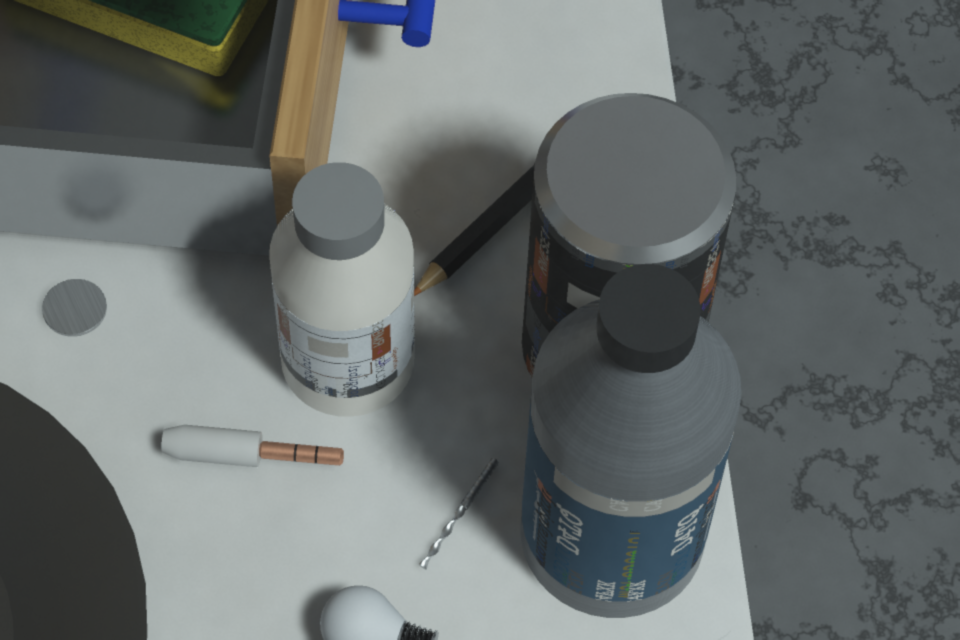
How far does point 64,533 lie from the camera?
2.720 feet

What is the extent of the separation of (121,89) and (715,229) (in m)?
0.269

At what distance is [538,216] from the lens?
781 millimetres

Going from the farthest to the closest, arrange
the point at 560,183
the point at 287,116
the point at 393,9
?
the point at 393,9
the point at 287,116
the point at 560,183

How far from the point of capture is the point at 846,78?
1761 millimetres

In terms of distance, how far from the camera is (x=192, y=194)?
2.813ft

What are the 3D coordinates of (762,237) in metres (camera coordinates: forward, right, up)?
(1.693, 0.200, 0.058)

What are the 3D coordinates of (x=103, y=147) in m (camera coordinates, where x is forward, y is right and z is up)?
(0.841, -0.132, 0.061)

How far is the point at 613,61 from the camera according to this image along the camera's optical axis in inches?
37.22

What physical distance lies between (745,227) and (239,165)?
0.900 metres

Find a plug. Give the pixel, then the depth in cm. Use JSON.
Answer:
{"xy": [240, 447], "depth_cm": 84.6}

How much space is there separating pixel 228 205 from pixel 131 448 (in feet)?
0.308

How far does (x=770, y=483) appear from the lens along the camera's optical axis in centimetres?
159.9

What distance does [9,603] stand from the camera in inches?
32.48

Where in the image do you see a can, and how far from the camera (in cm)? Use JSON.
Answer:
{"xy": [623, 205], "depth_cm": 76.9}

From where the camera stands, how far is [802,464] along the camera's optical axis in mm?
1607

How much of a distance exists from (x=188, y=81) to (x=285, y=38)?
0.240 ft

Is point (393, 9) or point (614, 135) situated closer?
point (614, 135)

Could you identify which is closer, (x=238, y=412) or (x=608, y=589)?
(x=608, y=589)
